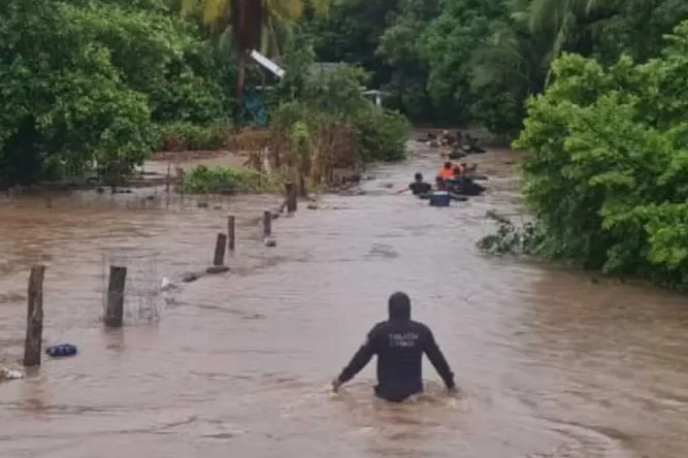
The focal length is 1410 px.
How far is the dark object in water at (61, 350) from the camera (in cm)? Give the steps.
Endpoints: (45, 352), (77, 349)
True size ≈ 33.7 cm
Size in the image = √((77 - 45)² + (352 - 349)²) = 32 px
Distance = focal length × true size / size in the image = 1410 × 33.7 / 32 = 1484.9 cm
